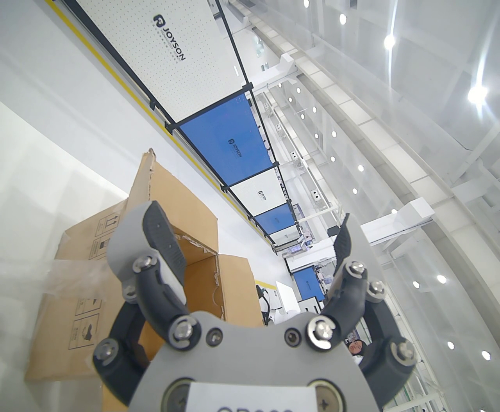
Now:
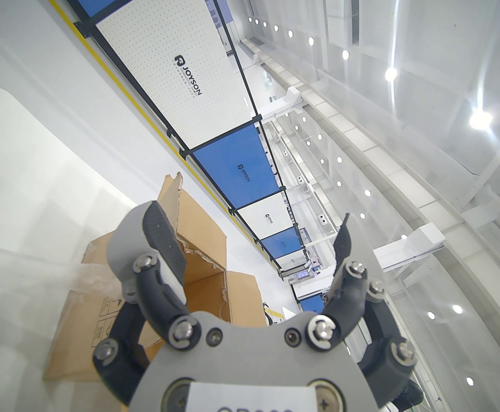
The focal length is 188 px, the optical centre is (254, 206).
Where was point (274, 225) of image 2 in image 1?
[267, 201]
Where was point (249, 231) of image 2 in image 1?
[242, 208]
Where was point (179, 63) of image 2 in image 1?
[158, 24]
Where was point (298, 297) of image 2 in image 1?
[291, 270]
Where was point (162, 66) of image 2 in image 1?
[140, 28]
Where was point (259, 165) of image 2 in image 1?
[252, 140]
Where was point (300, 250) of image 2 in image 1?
[294, 226]
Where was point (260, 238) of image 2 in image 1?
[254, 215]
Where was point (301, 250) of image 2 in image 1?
[294, 226]
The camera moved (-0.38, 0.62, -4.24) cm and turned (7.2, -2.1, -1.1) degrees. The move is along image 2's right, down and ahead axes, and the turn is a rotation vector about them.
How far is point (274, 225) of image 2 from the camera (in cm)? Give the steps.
Match in image 1: (267, 201)
Lens distortion: small
Corrected for the turn = (267, 201) rotated by (-7.2, 2.1, 1.1) degrees = (274, 225)
Disparity in x = 274 - 274 = 0 px, too small to triangulate
Depth by eye: about 420.9 cm
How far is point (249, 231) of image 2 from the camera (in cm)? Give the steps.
Match in image 1: (242, 208)
Lens distortion: small
Corrected for the turn = (242, 208) rotated by (-7.2, 2.1, 1.1) degrees = (249, 232)
Disparity in y = 232 - 231 = 1 px, too small to triangulate
Depth by eye: about 421.1 cm
